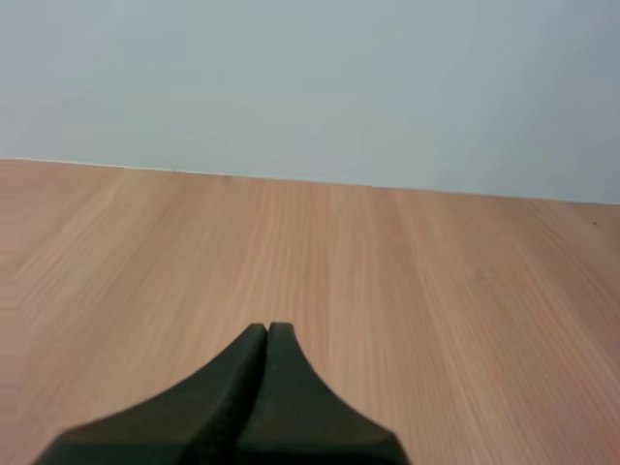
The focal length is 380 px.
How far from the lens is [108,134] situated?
18.22 inches

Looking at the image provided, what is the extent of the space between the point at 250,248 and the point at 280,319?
0.096 metres

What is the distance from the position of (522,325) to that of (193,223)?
323 mm

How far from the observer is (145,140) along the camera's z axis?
0.466 meters

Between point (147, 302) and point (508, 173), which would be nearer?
point (147, 302)

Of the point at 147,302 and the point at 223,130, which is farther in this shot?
the point at 223,130

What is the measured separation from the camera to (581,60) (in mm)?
401

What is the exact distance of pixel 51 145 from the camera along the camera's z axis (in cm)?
47.4

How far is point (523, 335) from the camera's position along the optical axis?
0.979 feet

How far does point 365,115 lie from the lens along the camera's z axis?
0.440 metres

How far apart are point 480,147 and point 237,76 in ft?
0.987

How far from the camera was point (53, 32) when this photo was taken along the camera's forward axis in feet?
1.296

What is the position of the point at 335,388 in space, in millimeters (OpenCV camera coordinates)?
(15, 101, 249)

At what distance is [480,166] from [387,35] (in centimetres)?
20.0

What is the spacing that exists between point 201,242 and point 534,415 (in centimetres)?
30.4

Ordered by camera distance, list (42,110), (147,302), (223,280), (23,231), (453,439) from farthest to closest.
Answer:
(42,110)
(23,231)
(223,280)
(147,302)
(453,439)

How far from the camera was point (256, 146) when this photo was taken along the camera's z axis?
46.7cm

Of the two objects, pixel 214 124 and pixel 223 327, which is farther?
pixel 214 124

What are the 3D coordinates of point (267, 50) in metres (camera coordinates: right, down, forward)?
(-0.048, -0.200, 0.402)

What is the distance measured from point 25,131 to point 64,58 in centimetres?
11.8

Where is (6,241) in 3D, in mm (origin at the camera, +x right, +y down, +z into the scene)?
(-287, 5, 348)

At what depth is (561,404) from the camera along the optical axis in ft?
0.823

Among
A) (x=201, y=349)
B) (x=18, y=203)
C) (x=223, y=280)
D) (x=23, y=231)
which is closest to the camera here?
(x=201, y=349)
